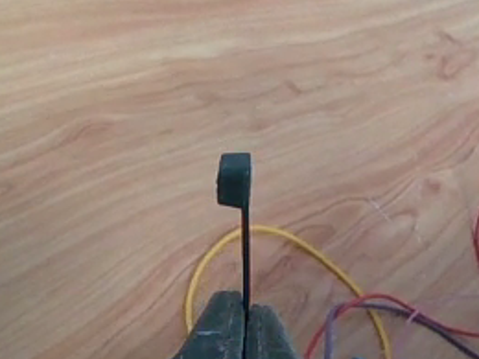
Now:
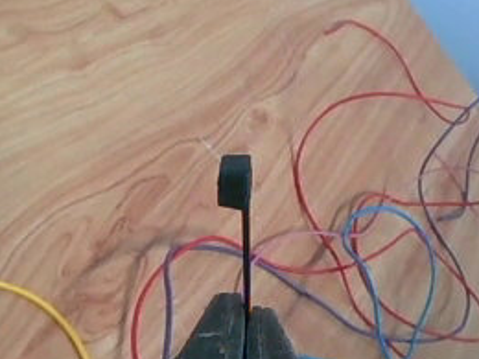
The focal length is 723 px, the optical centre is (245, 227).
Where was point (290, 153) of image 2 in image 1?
[465, 222]
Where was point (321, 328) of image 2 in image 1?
out of view
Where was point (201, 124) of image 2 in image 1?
[370, 185]
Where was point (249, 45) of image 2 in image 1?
[424, 122]
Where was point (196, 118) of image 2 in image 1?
[365, 180]
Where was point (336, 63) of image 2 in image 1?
out of view
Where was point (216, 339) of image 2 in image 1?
on the gripper
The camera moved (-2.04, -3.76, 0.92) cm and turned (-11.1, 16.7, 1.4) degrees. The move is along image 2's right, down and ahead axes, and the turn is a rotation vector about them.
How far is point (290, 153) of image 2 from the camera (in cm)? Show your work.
Match in image 1: (465, 222)
Lens distortion: small
Corrected for the turn = (465, 222) rotated by (11.1, -16.7, -1.4) degrees = (248, 80)
Shift in y = 80 - 153 = -73 px
Pixels from centre = 80 - 227 = -147 px
Depth = (focal length · move down - pixels from centre · move ahead) / shift = (723 · (-3.76) - (-147) · 0.92) / (-73) = (-2718.48 - (-135.24)) / (-73) = -2583.24 / (-73) = 35.4 cm
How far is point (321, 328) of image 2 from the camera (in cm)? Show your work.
Match in image 1: out of view, so can't triangulate
Depth by eye ≈ 30.6 cm
